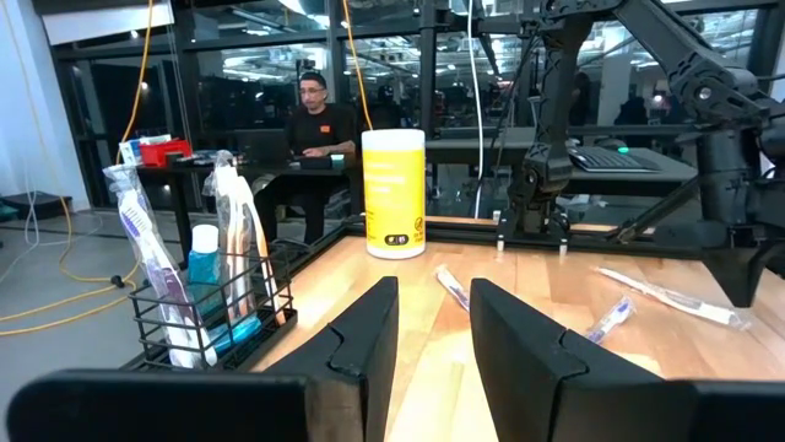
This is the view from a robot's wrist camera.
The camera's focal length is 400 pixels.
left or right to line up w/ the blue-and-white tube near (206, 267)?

Left

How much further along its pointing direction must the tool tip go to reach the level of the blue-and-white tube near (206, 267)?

24.9 cm

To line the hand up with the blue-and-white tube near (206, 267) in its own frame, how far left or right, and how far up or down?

Left: 19.5 cm, then down: 11.3 cm

